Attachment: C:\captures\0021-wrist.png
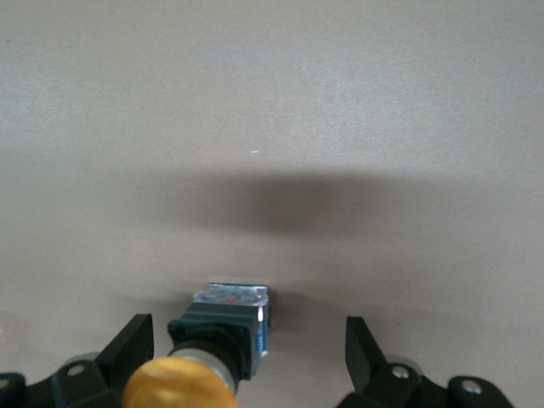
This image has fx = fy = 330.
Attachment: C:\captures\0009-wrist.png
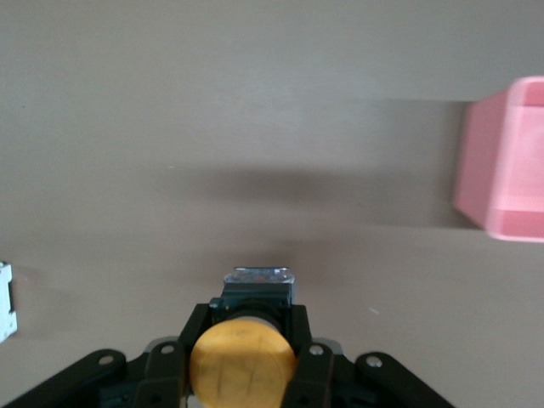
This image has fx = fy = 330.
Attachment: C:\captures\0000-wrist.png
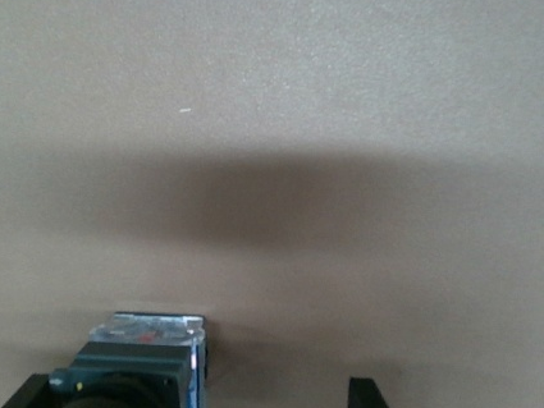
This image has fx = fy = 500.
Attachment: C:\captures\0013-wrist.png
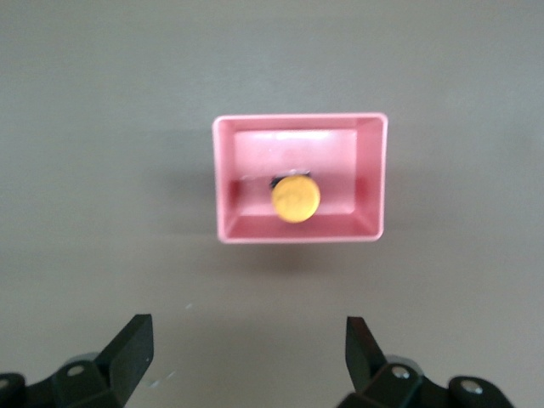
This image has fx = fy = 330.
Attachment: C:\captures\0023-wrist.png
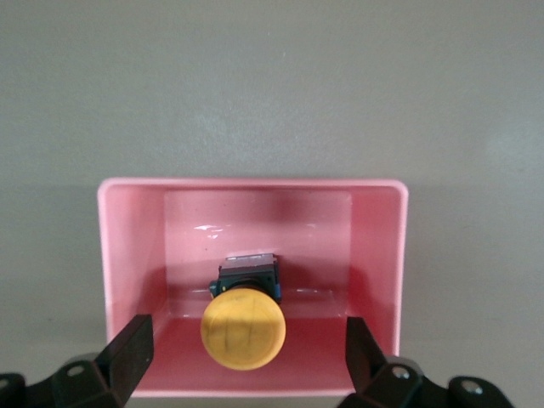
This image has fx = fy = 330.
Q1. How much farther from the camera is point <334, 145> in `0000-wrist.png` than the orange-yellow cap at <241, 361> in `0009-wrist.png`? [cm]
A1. 4.3

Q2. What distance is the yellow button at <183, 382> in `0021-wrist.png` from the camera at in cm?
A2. 10.0

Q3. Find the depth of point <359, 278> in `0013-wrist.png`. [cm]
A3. 37.1

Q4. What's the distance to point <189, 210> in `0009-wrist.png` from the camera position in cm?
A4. 30.6

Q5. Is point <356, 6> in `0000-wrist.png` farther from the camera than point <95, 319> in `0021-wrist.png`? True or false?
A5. false

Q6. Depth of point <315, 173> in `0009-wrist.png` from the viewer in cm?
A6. 29.5

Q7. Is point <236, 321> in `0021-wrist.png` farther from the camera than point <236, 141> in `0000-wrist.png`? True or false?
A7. false

